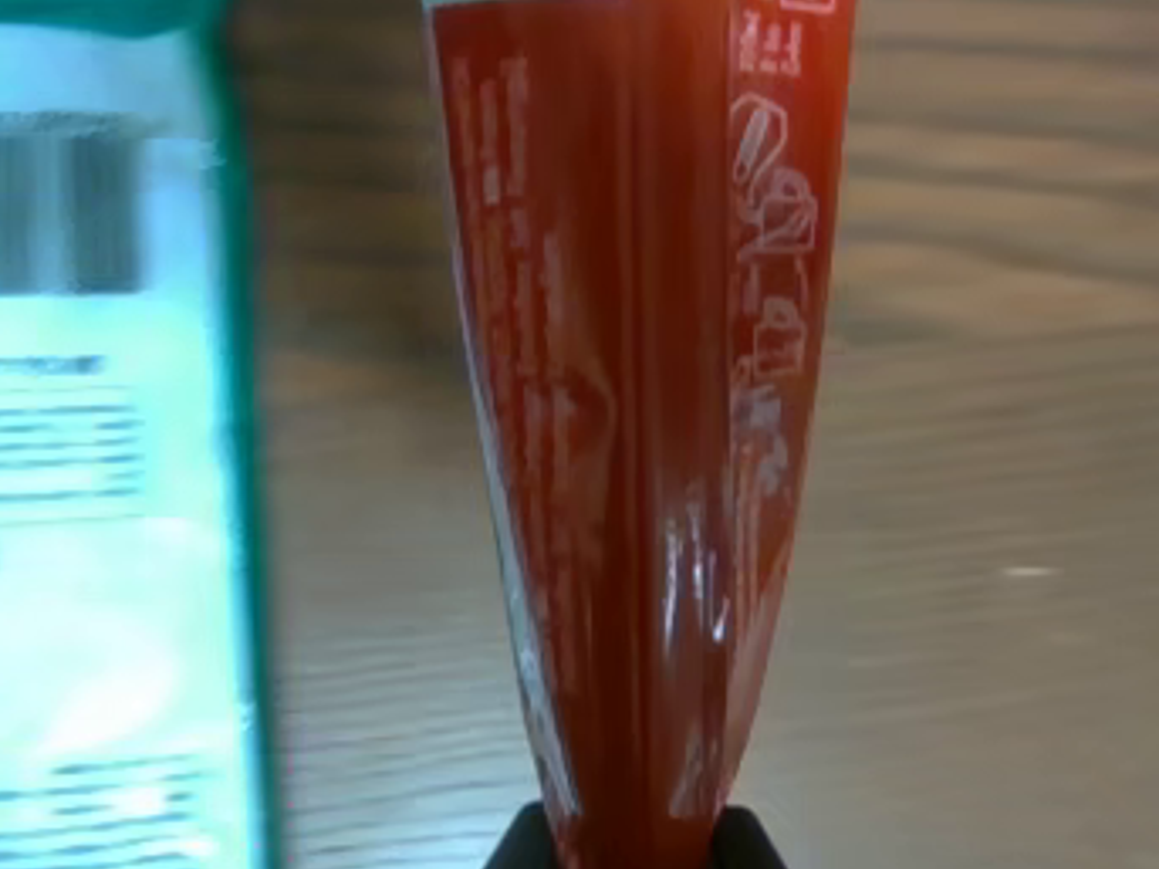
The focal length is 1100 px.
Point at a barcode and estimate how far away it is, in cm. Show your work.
Position in the image: (28, 177)
Opposite edges: (26, 120), (31, 292)
Size in pixels = sqrt((31 - 26)^2 + (292 - 120)^2) = 172 px
Physical size ≈ 2.9 cm
Depth = focal length * physical size / size in pixels = 1100 * 2.9 / 172 = 18.5 cm
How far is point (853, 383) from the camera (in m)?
0.233
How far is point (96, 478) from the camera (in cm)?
18.5
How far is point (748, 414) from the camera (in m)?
0.074
